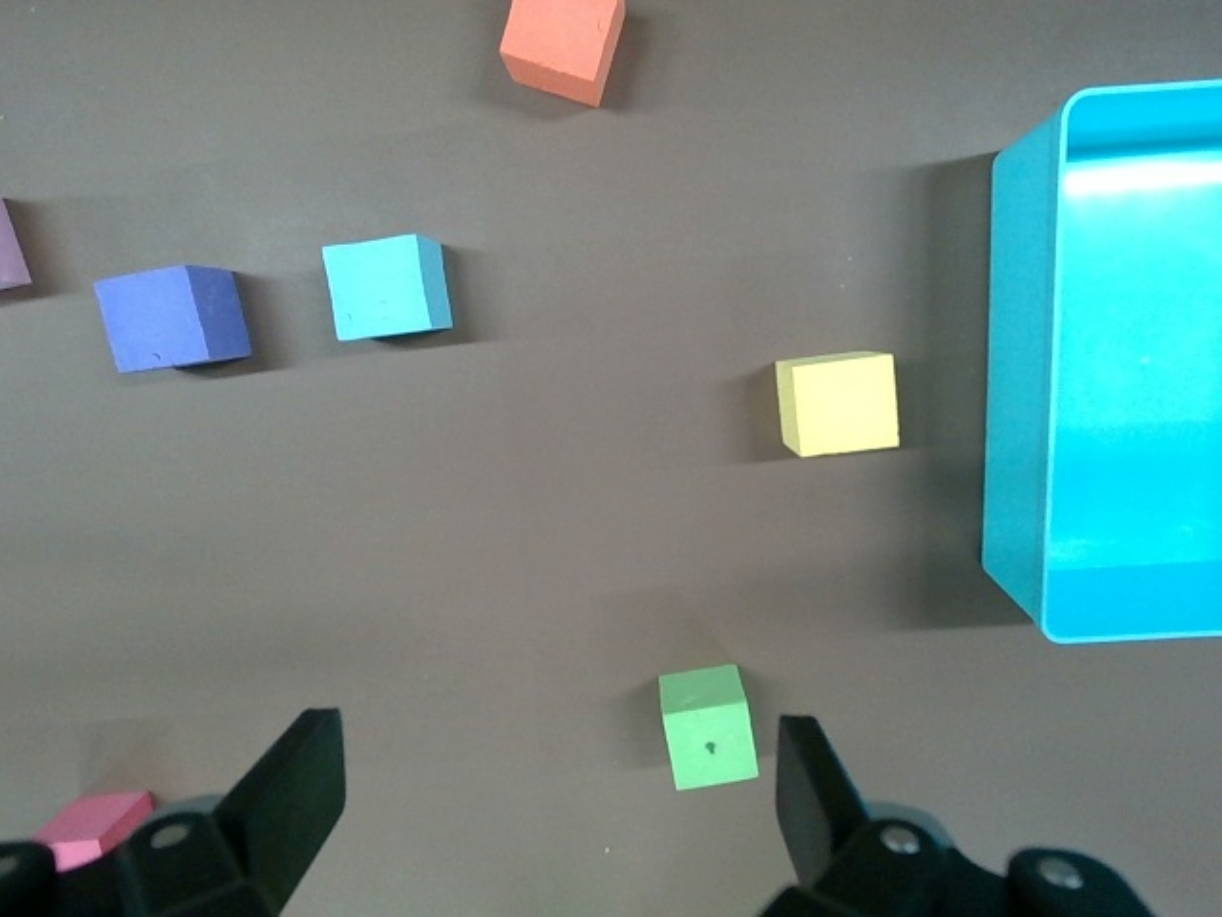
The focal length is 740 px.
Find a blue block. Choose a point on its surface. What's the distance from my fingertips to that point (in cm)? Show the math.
Where the fingertips would meet: pixel (567, 730), depth ≈ 16.4 cm
Blue block: pixel (388, 281), depth ≈ 46.1 cm
Ahead = object depth - fingertip depth = 46.1 - 16.4 = 29.7 cm
Right of the fingertips ≈ -13.1 cm
Down from the fingertips ≈ -17.2 cm
Distance = sqrt(ahead^2 + right^2 + down^2) = sqrt(29.7^2 + (-13.1)^2 + (-17.2)^2) = 36.7 cm
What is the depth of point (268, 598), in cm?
57.0
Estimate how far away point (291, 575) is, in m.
0.565
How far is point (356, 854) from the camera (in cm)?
61.3
